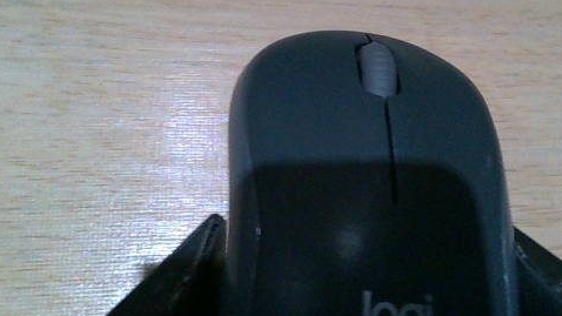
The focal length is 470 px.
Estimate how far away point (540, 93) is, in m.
0.132
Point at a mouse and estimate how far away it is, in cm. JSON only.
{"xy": [369, 289], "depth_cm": 7.3}
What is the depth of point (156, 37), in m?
0.124
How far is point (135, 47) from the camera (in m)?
0.122
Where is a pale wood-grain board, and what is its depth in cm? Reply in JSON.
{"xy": [93, 59], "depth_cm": 11.9}
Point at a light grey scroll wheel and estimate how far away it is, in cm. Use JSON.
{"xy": [377, 66], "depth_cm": 9.5}
